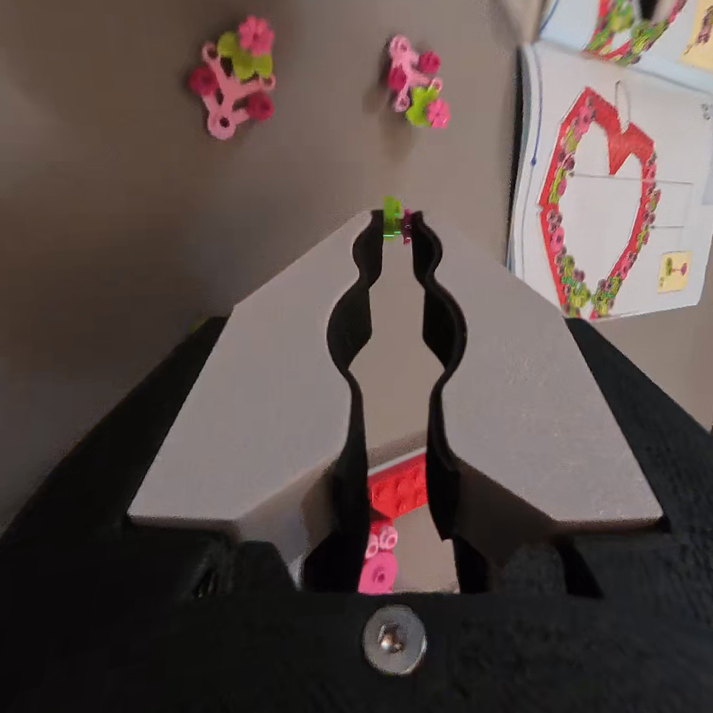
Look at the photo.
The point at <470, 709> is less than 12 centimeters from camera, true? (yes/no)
Yes
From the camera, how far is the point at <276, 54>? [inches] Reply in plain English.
From the lens, the point at <276, 54> is about 5.9 inches away.
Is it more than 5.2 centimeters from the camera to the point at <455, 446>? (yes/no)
Yes
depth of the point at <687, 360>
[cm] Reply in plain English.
The estimated depth of the point at <687, 360> from the camera is 32.0 centimeters.
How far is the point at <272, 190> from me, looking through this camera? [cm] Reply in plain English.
From the viewpoint of this photo, the point at <272, 190> is 15.9 centimeters away.
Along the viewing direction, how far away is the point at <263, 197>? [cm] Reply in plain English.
From the lens, the point at <263, 197> is about 15.9 centimeters away.
